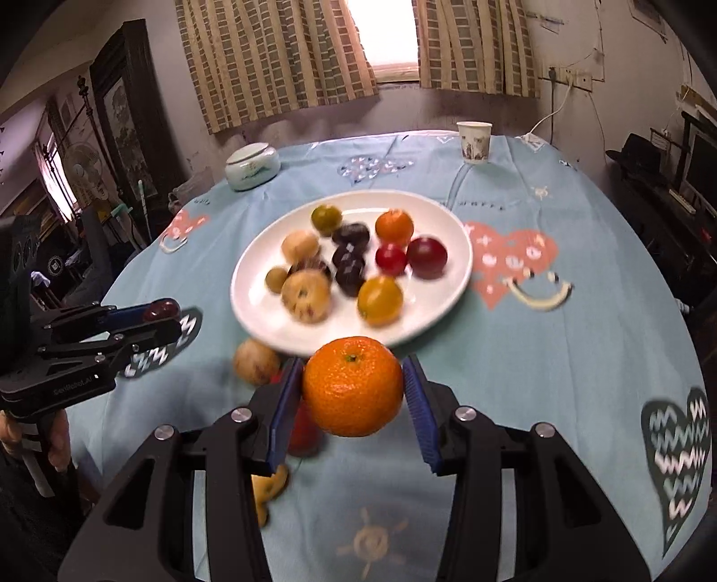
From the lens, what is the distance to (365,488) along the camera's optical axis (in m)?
0.151

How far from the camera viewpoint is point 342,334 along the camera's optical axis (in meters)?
0.241

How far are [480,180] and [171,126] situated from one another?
1772 mm

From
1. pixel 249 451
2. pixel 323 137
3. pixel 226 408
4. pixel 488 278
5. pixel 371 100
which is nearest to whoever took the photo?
pixel 249 451

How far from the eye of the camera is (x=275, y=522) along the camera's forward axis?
0.448 feet

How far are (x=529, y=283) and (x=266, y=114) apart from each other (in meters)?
1.318

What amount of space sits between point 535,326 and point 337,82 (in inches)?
43.11

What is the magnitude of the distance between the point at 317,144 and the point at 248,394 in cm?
71.6

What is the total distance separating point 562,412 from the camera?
0.489ft

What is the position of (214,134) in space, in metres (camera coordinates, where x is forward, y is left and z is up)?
(1.218, 0.788, 0.891)

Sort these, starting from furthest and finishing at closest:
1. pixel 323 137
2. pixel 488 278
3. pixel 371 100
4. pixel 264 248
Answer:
pixel 323 137
pixel 371 100
pixel 264 248
pixel 488 278

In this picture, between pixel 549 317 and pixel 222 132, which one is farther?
pixel 222 132

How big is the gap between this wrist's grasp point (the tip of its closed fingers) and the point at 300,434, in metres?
0.075

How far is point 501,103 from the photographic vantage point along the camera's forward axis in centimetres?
81.1

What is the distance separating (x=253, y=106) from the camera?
1027mm

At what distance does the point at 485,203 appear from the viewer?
0.358 m

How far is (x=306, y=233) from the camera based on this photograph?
314 millimetres

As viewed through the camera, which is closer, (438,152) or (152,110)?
(438,152)

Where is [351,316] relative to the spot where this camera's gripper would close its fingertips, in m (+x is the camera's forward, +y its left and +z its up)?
(0.125, 0.005, 0.015)

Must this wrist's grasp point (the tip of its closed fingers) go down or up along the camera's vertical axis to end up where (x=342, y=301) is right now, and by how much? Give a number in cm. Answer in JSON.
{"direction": "up", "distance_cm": 2.8}

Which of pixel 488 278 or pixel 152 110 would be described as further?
pixel 152 110

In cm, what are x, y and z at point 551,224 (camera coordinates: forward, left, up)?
(28.9, -26.0, 9.0)

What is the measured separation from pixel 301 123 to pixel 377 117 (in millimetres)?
362

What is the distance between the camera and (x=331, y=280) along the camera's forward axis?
289mm

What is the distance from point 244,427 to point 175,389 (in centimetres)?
23.2

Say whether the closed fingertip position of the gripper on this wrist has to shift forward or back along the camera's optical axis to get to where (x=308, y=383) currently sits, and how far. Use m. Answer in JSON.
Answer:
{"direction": "back", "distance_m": 0.024}

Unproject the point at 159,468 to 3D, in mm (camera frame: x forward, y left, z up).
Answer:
(44, 48, -43)
